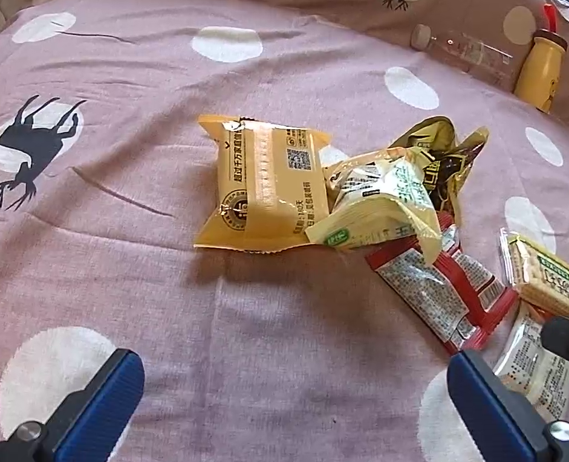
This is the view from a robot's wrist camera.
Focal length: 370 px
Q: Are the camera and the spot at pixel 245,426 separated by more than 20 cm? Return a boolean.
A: False
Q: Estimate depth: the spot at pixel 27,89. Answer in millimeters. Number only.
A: 227
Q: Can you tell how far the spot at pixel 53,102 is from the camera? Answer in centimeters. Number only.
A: 22.5
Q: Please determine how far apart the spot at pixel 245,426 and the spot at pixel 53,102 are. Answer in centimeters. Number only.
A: 25.1
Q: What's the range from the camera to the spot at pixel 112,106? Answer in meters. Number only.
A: 0.235
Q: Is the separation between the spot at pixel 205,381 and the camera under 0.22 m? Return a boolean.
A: True
